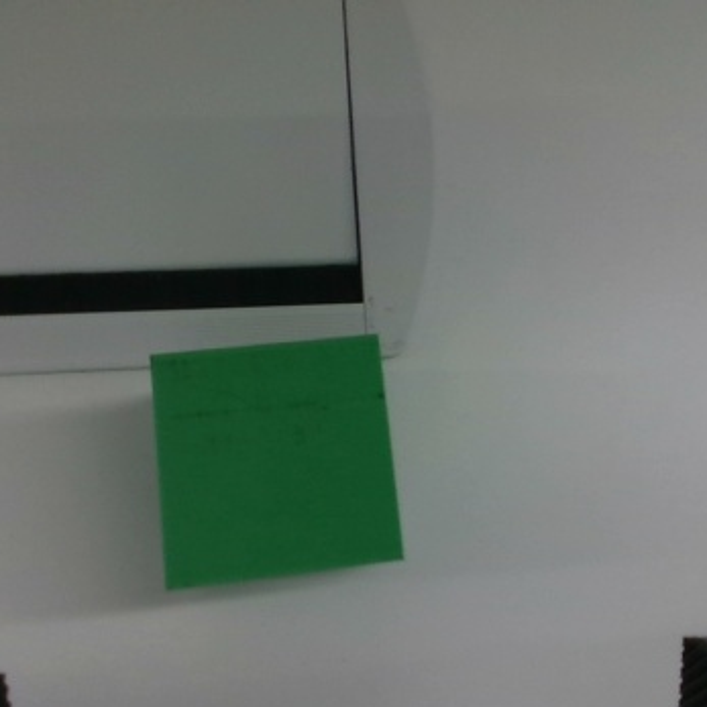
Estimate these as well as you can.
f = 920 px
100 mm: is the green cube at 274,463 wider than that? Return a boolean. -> false
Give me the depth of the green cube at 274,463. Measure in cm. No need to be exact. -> about 21 cm
